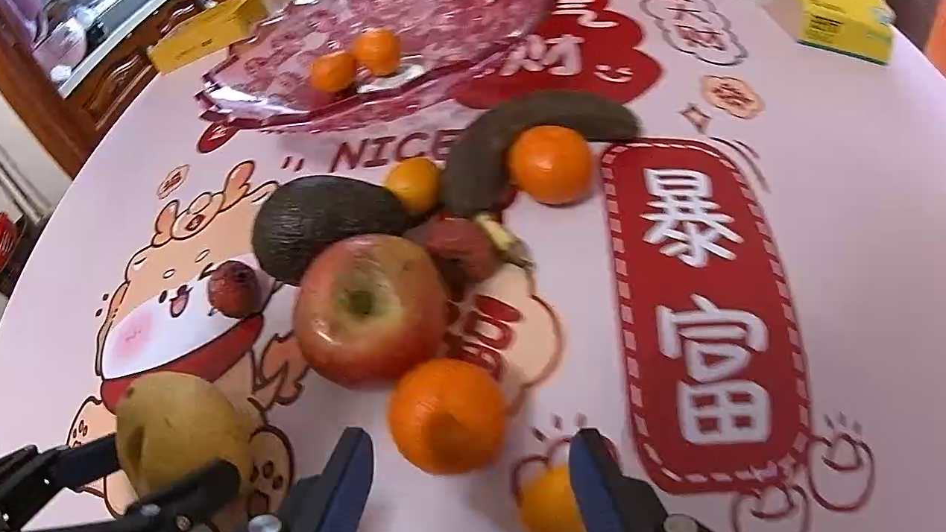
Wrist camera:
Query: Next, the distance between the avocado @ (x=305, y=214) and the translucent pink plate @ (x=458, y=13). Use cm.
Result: 26.7 cm.
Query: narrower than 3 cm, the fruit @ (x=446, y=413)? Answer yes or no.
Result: No.
